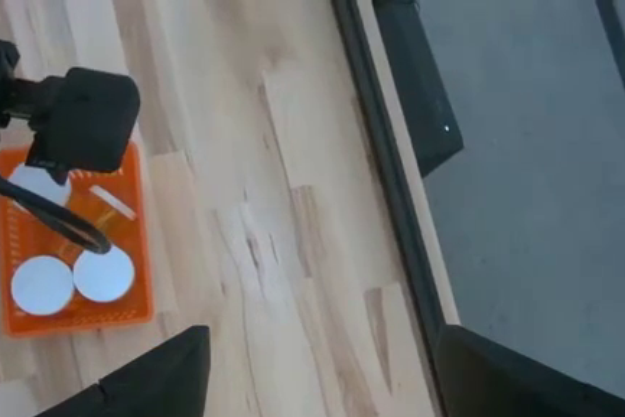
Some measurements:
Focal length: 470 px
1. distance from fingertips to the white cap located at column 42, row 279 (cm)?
From the fingertips, the distance to the white cap located at column 42, row 279 comes to 31.2 centimetres.
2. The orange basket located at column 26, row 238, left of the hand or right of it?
To grasp the orange basket located at column 26, row 238, the jaws have to slide left.
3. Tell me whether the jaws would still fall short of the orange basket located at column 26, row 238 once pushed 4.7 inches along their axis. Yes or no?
Yes
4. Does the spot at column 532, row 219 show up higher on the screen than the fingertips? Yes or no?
Yes.
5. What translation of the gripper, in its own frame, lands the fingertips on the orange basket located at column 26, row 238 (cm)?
The fingertips will meet the orange basket located at column 26, row 238 after a gripper-frame move of 22.6 centimetres to the left, 6.6 centimetres down and 28.4 centimetres forward.
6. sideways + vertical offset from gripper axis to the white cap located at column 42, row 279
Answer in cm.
Aligning the claw with the white cap located at column 42, row 279 in the gripper frame takes 19.1 centimetres to the left and 8.2 centimetres down.
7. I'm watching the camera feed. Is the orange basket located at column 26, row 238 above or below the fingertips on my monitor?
In the shot, the orange basket located at column 26, row 238 is above the fingertips.
